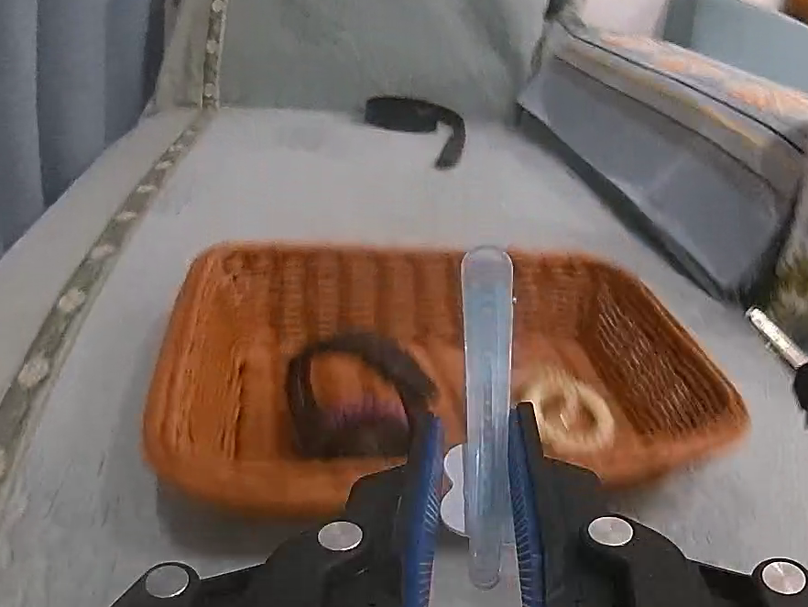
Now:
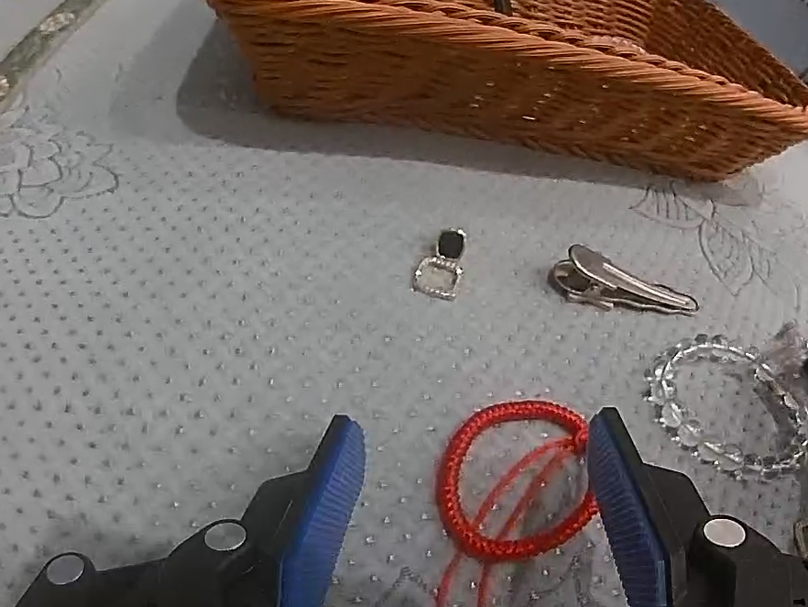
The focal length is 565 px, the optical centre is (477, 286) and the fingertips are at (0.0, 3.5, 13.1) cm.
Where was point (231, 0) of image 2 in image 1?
[174, 480]
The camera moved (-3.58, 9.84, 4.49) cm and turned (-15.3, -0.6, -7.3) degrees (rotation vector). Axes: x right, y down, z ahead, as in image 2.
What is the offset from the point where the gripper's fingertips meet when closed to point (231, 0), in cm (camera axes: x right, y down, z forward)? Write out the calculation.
Match in image 1: (174, 480)
Lens distortion: too large to triangulate
Depth by eye ≈ 14.7 cm
Right of the camera ≈ -7.6 cm
Down from the camera ≈ -8.9 cm
Offset = (right, down, depth) - fingertips = (-7.6, -8.9, 14.7) - (0.0, 3.5, 13.1) = (-7.6, -12.4, 1.6) cm
Between the fingers? no
